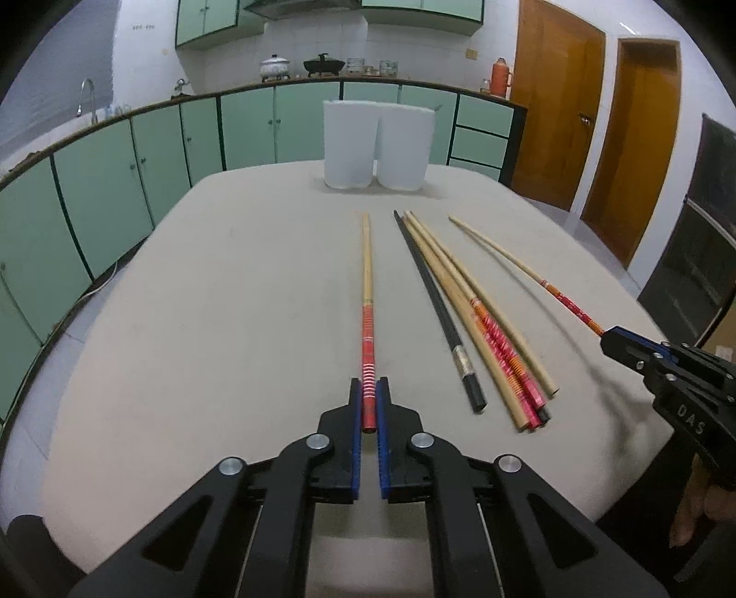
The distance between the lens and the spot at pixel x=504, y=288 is 8.7 inches.
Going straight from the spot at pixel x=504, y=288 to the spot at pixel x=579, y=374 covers 3.8 inches.
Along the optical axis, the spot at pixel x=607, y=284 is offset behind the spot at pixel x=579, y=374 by 3.8 inches.
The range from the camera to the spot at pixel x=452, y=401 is 5.6 inches.
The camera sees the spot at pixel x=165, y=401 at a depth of 4.9 inches.
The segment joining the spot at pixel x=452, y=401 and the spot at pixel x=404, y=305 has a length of 3.0 inches.
